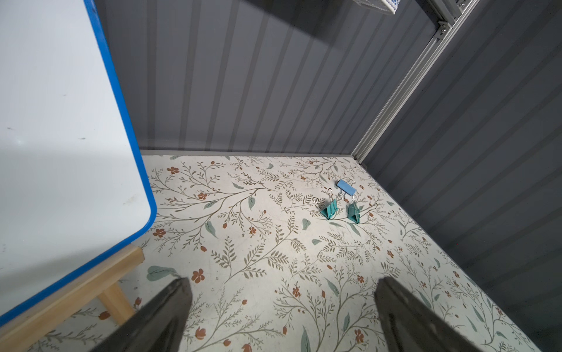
Question: In the camera view, which side of the teal binder clip at x=328, y=211, right or left, faces toward the gripper?
Answer: Left

Question: If air were blown at the whiteboard at x=79, y=206 from the outside inward toward the photo's middle, which way would the whiteboard at x=79, y=206 be pushed, left or right?
Answer: Right

